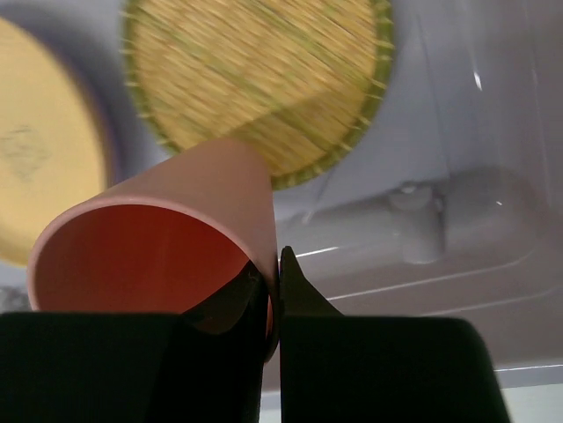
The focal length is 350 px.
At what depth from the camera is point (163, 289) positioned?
16.5cm

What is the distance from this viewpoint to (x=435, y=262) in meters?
0.24

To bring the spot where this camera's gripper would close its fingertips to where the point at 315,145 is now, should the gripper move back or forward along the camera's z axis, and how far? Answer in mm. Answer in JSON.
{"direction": "forward", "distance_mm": 85}

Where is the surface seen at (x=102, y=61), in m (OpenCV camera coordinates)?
(-0.142, -0.112, 0.259)

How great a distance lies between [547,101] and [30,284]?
26.9 centimetres

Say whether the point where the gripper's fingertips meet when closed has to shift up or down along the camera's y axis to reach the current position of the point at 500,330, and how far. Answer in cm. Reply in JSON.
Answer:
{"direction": "down", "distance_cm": 4.3}

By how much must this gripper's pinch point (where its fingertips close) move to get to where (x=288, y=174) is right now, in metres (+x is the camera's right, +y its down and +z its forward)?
(0.006, -0.043, 0.093)

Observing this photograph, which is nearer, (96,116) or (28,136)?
(96,116)

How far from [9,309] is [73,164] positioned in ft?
0.66

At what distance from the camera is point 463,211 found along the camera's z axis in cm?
24.3

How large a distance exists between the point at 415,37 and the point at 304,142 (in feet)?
0.32

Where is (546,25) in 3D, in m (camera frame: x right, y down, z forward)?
(0.147, -0.105, 0.195)

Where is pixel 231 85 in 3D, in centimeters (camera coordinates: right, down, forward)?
(-4.0, -8.5, 23.9)

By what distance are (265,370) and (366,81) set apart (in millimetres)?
200

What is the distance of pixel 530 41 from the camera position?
7.81 inches

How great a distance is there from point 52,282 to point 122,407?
11.7 centimetres

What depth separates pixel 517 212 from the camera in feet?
0.75

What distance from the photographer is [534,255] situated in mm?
204

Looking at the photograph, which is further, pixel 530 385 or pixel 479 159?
pixel 479 159

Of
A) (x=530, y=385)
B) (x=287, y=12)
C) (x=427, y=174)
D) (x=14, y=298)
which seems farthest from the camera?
(x=14, y=298)

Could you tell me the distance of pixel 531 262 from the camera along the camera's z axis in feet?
0.66

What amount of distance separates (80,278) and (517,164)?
0.823 feet

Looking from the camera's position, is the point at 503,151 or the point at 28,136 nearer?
the point at 503,151

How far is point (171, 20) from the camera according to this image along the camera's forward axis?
8.95 inches

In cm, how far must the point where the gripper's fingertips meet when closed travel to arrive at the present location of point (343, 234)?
12.8

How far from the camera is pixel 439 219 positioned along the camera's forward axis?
0.24m

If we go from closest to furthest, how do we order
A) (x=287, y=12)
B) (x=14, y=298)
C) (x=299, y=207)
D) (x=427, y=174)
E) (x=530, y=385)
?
(x=530, y=385) → (x=287, y=12) → (x=427, y=174) → (x=299, y=207) → (x=14, y=298)
